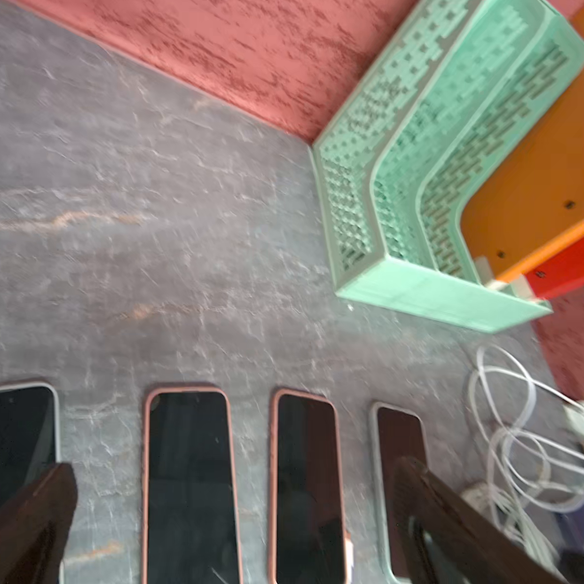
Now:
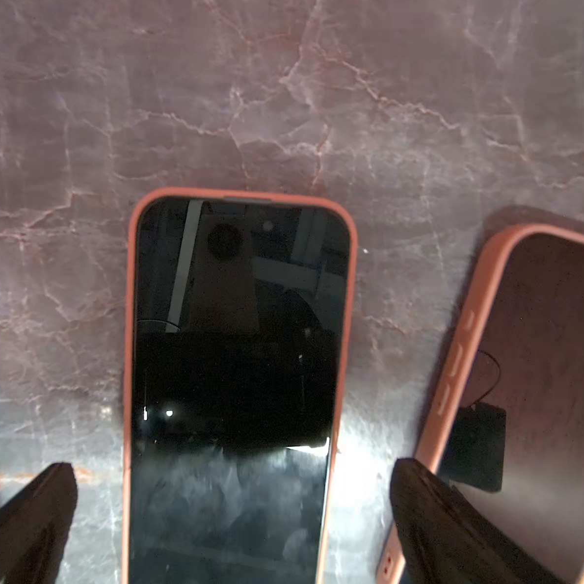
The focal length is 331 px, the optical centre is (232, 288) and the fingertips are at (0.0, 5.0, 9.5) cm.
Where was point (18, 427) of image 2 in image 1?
[81, 522]
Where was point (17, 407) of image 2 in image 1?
[82, 510]
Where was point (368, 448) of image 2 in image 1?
[250, 500]
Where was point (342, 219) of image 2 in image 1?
[222, 395]
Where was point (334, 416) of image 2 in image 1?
[233, 482]
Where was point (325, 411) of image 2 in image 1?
[229, 483]
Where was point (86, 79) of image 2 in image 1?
[123, 351]
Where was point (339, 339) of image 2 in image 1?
[229, 447]
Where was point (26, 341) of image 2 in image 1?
[89, 469]
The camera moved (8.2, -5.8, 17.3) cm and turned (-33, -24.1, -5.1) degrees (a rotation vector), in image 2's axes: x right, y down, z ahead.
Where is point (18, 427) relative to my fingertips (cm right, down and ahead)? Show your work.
Match in image 1: (81, 522)
Lens distortion: small
Without the rotation = (81, 522) rotated by (33, 24.1, 5.1) degrees = (237, 286)
Parallax in x = 237 − 18 = 219 px
Pixels from centre = 237 − 232 = 5 px
Depth = (focal length × move right − pixels from centre × move ahead) / parallax = (331 × 8.2 − 5 × 17.3) / 219 = (2714.2 − 86.5) / 219 = 2627.7 / 219 = 12.0 cm
Right of the camera ≈ -7.8 cm
Down from the camera ≈ 4.7 cm
Offset = (right, down, depth) − fingertips = (-7.8, 4.7, 12.0) − (0.0, 5.0, 9.5) = (-7.8, -0.3, 2.5) cm
If I closed now, would that point be between the fingertips? no
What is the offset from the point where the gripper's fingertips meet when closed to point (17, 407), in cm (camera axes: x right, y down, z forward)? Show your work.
Match in image 1: (82, 510)
Lens distortion: small
Without the rotation = (82, 510) rotated by (33, 24.1, 5.1) degrees = (237, 278)
Parallax in x = 237 − 17 = 220 px
Pixels from centre = 237 − 232 = 5 px
Depth = (focal length × move right − pixels from centre × move ahead) / parallax = (331 × 8.2 − 5 × 17.3) / 220 = (2714.2 − 86.5) / 220 = 2627.7 / 220 = 11.9 cm
Right of the camera ≈ -7.8 cm
Down from the camera ≈ 4.0 cm
Offset = (right, down, depth) − fingertips = (-7.8, 4.0, 11.9) − (0.0, 5.0, 9.5) = (-7.8, -1.0, 2.4) cm
If I closed now, would that point be between the fingertips? no
